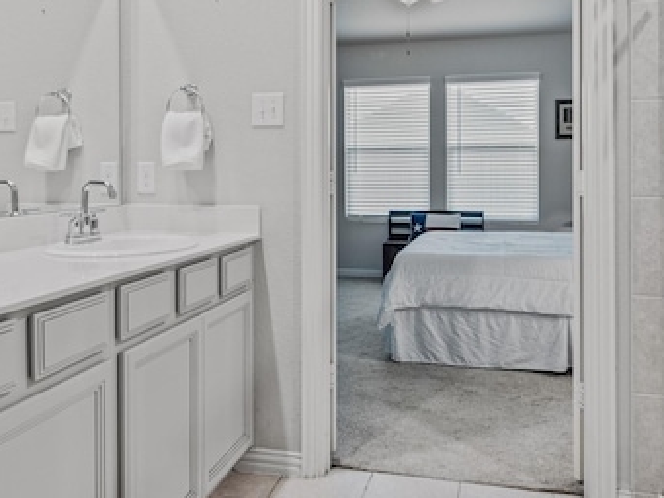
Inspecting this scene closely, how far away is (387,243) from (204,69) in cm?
441

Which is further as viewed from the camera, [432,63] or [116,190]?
[432,63]

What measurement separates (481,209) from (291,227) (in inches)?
184

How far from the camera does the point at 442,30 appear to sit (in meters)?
6.40

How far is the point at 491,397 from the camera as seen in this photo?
3.41m

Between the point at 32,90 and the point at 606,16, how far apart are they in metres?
1.80

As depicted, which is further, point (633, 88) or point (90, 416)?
point (633, 88)

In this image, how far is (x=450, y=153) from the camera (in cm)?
686

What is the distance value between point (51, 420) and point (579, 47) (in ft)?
6.23

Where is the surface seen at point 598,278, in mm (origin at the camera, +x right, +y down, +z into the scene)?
(836, 86, 2208)

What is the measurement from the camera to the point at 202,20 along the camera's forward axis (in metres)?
2.43

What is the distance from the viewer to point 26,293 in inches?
51.1

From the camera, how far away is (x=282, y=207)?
2.45 m

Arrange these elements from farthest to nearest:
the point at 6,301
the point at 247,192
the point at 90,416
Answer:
1. the point at 247,192
2. the point at 90,416
3. the point at 6,301

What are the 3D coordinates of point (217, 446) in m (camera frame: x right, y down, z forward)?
(-0.35, 0.60, 2.18)

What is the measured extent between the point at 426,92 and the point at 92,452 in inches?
232

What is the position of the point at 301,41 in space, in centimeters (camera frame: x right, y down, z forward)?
(-11, -72, 234)

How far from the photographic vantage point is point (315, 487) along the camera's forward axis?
244 centimetres

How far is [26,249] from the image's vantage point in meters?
2.08

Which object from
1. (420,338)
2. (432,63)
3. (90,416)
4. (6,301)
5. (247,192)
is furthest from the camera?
(432,63)

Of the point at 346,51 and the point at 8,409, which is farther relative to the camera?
the point at 346,51

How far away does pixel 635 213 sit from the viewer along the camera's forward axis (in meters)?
2.16

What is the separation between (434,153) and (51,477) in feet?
19.5
